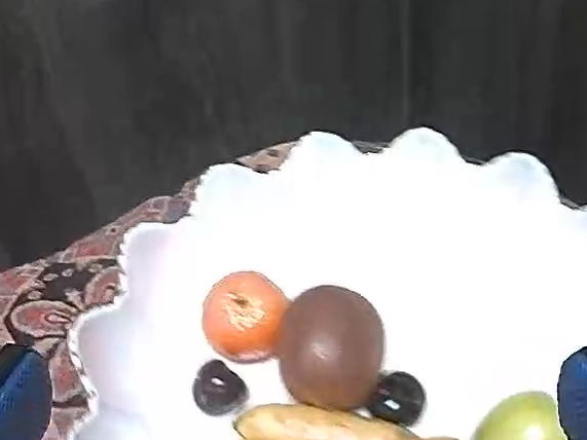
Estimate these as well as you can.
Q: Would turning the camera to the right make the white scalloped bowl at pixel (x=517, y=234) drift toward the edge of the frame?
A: No
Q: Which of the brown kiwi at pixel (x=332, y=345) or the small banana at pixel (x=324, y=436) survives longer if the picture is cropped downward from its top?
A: The small banana
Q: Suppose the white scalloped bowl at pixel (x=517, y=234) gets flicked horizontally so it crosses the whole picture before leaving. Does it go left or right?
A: Left
